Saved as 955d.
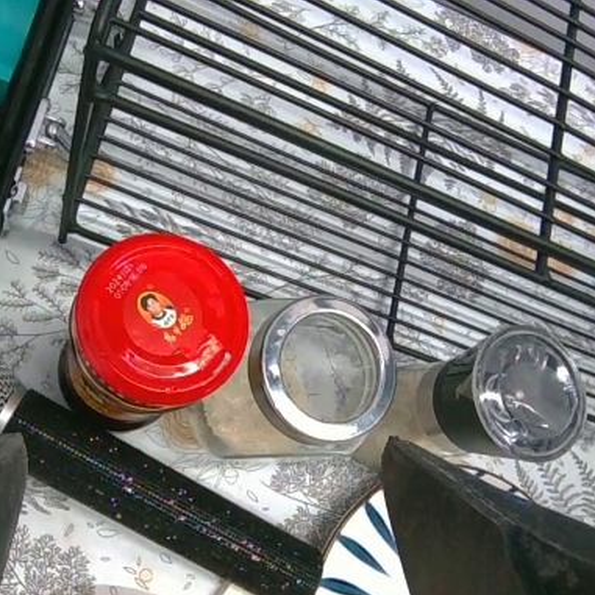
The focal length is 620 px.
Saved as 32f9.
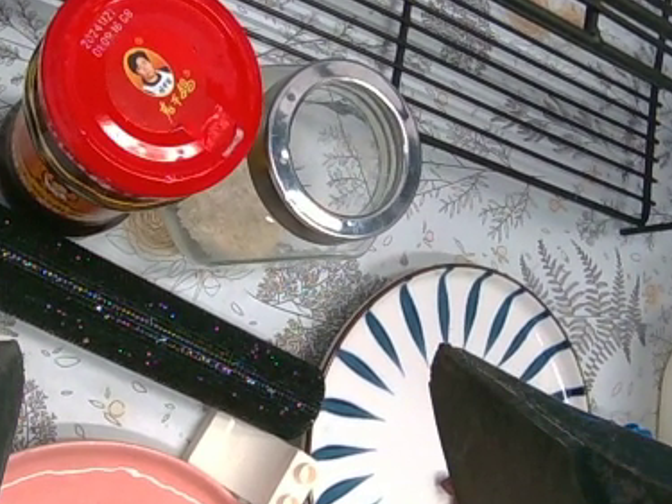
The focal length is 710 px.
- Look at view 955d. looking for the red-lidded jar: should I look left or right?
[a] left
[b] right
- [a] left
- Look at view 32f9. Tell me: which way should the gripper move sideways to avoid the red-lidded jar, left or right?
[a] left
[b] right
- [b] right
